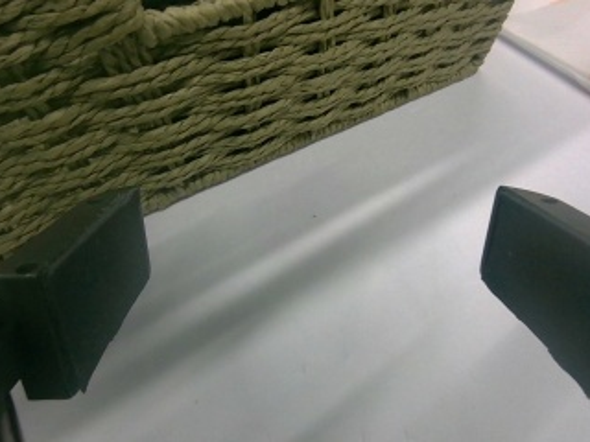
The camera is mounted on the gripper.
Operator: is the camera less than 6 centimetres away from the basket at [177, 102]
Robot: No.
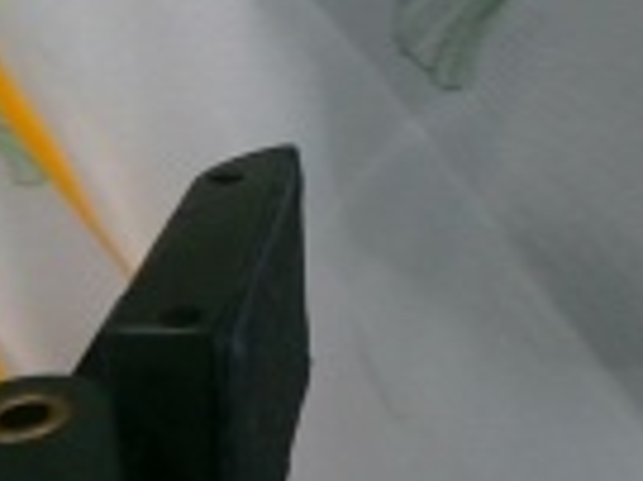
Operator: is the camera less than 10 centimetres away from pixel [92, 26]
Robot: No.
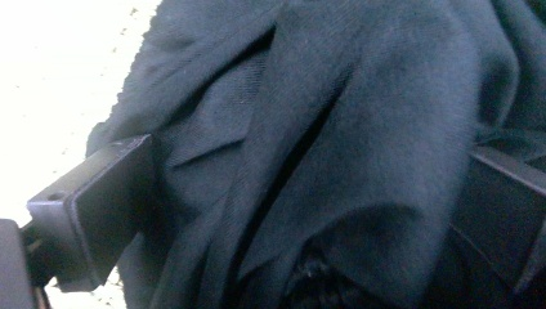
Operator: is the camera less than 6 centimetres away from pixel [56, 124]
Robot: No.
